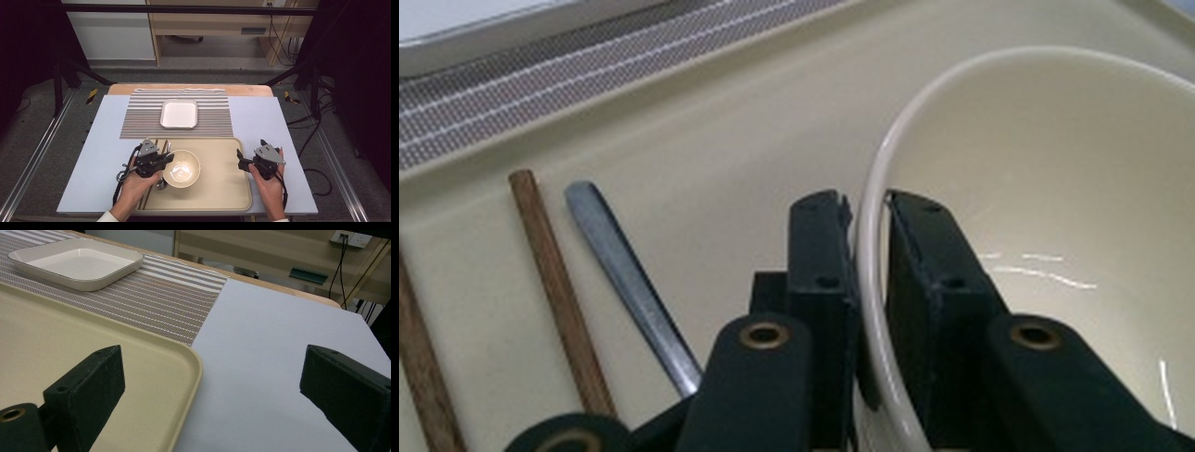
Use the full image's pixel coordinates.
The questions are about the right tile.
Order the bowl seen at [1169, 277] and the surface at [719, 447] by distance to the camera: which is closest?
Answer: The surface at [719, 447]
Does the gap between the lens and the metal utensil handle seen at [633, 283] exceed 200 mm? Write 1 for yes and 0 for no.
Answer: 0
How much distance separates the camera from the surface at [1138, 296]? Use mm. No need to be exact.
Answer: 170 mm
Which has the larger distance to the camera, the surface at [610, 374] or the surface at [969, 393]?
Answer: The surface at [610, 374]
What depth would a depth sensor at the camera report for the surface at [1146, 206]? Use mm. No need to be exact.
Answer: 166 mm
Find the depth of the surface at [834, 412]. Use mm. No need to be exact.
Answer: 78 mm
